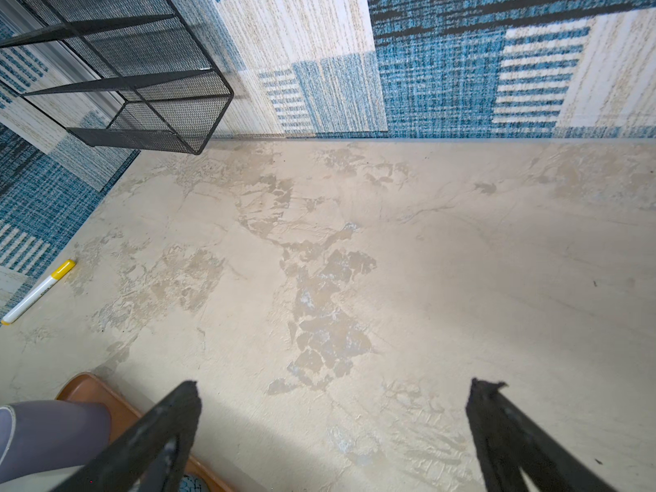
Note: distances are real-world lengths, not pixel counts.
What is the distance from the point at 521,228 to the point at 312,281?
0.230m

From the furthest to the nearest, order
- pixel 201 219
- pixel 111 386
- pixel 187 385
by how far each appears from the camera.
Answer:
pixel 201 219 > pixel 111 386 > pixel 187 385

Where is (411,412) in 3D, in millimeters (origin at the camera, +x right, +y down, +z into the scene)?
(72, 133, 237)

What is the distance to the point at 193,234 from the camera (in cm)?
45.0

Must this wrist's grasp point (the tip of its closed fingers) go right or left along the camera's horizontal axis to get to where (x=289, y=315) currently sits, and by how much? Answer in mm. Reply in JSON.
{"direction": "left", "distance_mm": 45}

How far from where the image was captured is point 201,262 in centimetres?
41.4

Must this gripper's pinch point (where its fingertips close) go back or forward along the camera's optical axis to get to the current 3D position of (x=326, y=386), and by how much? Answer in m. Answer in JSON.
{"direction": "forward", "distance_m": 0.176}

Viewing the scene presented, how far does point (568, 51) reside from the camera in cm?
26.9

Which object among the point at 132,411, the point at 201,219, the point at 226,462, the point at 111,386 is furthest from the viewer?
the point at 201,219

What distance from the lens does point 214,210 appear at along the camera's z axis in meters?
0.461

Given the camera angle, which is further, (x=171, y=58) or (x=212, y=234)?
(x=171, y=58)

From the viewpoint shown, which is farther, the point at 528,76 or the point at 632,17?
the point at 528,76

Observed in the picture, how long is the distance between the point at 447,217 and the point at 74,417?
45.6cm

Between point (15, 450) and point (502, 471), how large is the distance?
388mm

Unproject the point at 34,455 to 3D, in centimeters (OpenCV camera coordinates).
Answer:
(-27.0, 18.1, 26.4)

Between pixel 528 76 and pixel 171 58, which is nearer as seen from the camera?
pixel 528 76

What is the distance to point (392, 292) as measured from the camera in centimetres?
29.3

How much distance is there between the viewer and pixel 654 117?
0.284 m

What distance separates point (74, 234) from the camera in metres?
0.639

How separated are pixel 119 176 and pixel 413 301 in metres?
0.770

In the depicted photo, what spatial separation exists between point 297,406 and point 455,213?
0.831 feet

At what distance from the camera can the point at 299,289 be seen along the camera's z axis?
33.3 cm

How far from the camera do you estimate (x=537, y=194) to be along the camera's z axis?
0.288 metres

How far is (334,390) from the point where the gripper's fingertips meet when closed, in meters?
0.189

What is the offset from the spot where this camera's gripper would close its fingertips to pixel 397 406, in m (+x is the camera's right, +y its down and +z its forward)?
(0.060, 0.082, 0.148)

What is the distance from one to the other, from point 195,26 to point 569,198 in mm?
530

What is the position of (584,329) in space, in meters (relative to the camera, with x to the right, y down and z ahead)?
(0.210, 0.064, 0.222)
